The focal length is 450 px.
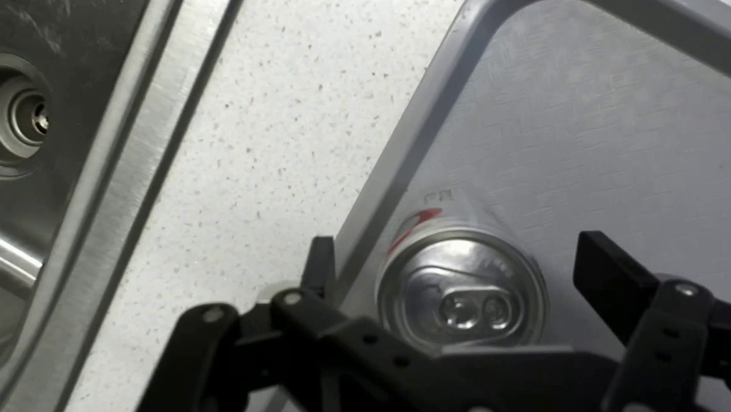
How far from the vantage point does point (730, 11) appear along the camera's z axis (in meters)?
0.20

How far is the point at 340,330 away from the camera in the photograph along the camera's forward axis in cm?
9.4

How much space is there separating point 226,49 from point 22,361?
242 mm

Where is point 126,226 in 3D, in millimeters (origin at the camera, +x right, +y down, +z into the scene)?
(-142, 12, 268)

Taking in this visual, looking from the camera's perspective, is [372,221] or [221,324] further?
[372,221]

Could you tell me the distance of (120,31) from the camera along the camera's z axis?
0.39m

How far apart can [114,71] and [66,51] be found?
0.05 metres

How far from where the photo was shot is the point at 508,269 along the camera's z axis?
13.7 cm

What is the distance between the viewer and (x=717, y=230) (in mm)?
227

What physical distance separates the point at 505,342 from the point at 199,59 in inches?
8.31

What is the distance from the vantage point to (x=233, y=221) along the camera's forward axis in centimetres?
26.2

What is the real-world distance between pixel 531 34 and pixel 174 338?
21.2 cm

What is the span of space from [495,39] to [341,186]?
11.1 centimetres

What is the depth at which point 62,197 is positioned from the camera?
0.42m

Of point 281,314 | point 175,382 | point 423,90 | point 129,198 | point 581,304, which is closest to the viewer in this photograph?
point 175,382

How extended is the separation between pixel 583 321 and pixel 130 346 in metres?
0.27

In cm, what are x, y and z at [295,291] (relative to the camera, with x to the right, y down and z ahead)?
(-1.8, 2.2, 11.7)

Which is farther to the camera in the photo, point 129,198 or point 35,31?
point 35,31

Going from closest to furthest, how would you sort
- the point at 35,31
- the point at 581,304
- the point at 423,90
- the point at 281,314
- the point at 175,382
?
the point at 175,382
the point at 281,314
the point at 423,90
the point at 581,304
the point at 35,31

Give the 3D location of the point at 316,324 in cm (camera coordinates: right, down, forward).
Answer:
(-1.1, 2.6, 10.1)

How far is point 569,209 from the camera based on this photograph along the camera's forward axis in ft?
0.77

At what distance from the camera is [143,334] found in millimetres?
281

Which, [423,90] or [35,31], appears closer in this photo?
[423,90]
